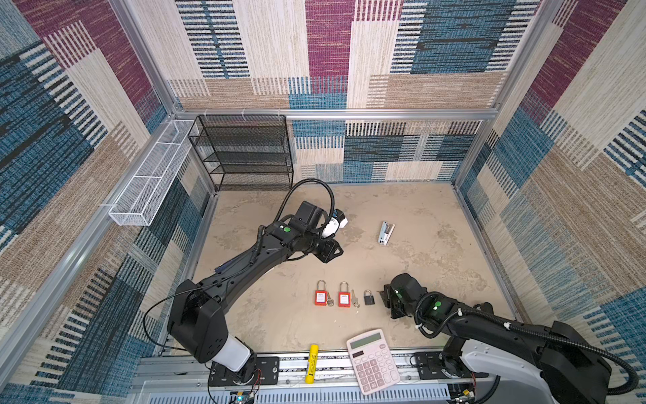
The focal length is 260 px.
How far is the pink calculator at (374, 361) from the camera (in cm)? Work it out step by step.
Actual span ≈ 11.2 cm
Endpoints: (356, 367), (392, 355)
Span in the image = √((392 - 356)² + (367 - 355)²) = 38 px
Depth = focal length · actual span / span in the image = 260 · 11.2 / 38 = 76.6 cm
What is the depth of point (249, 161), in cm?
117.3
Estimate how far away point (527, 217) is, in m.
0.849
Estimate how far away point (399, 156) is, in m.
1.179
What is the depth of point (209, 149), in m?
1.101
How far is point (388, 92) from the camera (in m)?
0.939
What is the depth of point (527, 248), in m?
0.851
